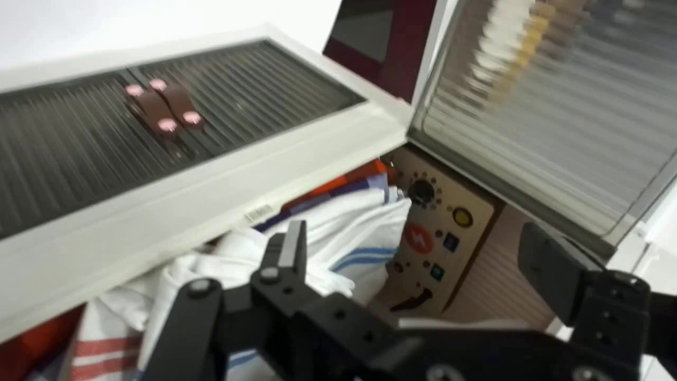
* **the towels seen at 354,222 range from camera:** 14 inches.
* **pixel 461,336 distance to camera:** 4 inches.
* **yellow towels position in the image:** Yellow towels not found.
